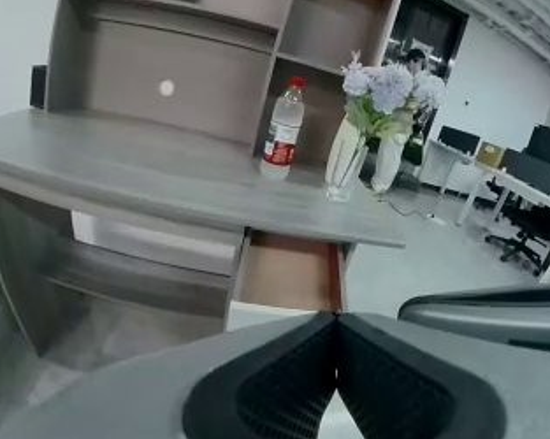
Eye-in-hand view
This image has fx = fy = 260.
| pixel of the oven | Can't see any oven |
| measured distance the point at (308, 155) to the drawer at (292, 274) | 431 millimeters |
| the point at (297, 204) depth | 508 millimeters |
